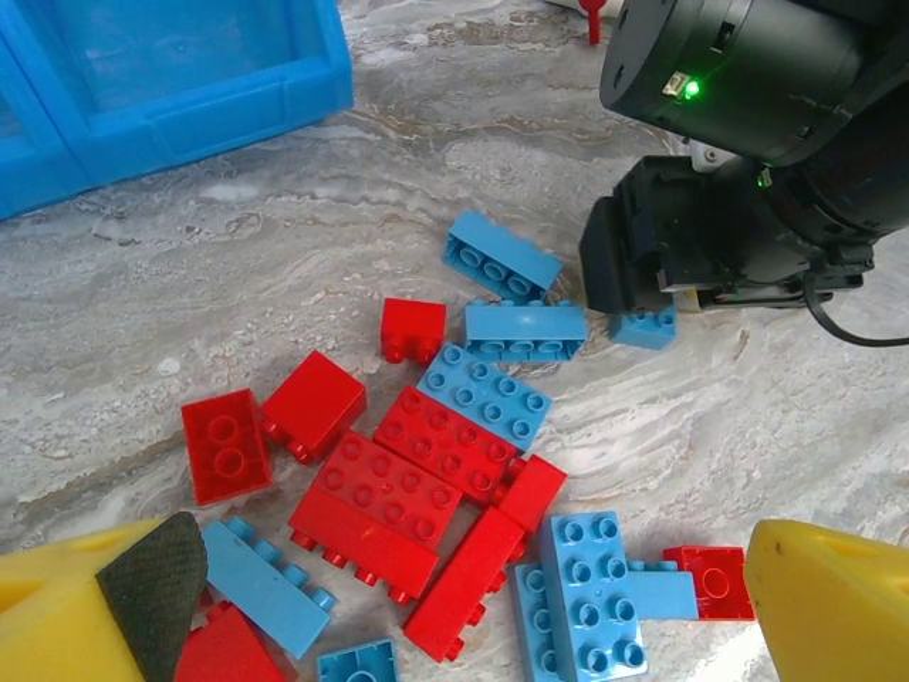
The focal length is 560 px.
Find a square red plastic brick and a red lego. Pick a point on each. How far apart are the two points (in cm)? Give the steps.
Square red plastic brick: at (717, 567), depth ≈ 25.8 cm
Red lego: at (225, 446), depth ≈ 25.2 cm
Difference across the image ≈ 23.5 cm
Depth difference = 25.8 - 25.2 = 0.6 cm
Distance = √(difference across the image² + depth difference²) = √(23.5² + 0.6²) = 23.5 cm
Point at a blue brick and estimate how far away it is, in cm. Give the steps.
Location: (485, 252)
Opposite edges: (448, 231), (548, 288)
Size in the image = √((548 - 448)² + (288 - 231)²) = 115 px
Actual size ≈ 6.3 cm
Depth = focal length × actual size / size in the image = 560 × 6.3 / 115 = 30.7 cm
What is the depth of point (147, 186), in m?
0.33
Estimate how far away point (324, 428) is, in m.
0.25
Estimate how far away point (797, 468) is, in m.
0.31
